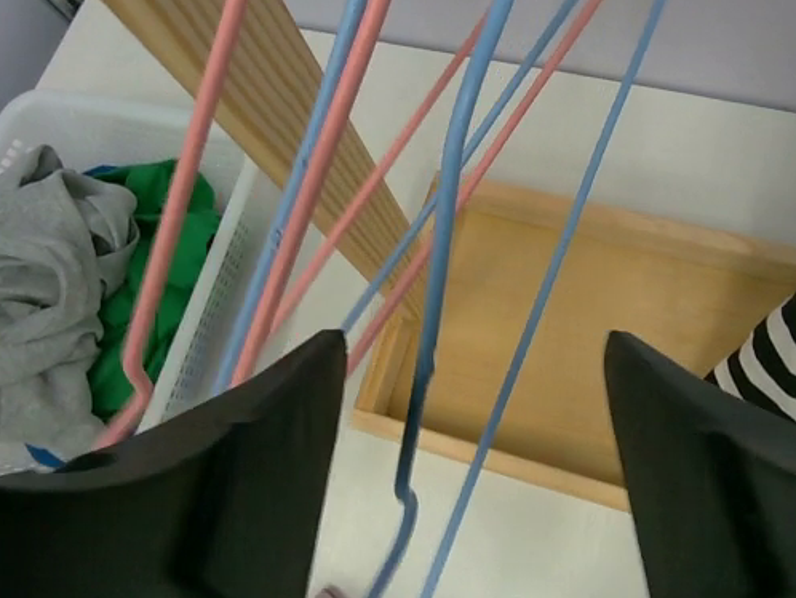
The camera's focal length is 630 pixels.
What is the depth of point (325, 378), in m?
0.14
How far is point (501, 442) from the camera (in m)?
0.53
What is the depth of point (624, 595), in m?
0.49
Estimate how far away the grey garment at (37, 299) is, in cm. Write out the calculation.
Real size ≈ 21.4 cm
Opposite edges: (12, 440), (62, 168)
Size in pixels = √((62 - 12)² + (440 - 168)²) = 277 px
Distance from the camera = focal length · real size / size in pixels = 630 · 21.4 / 277 = 48.7 cm
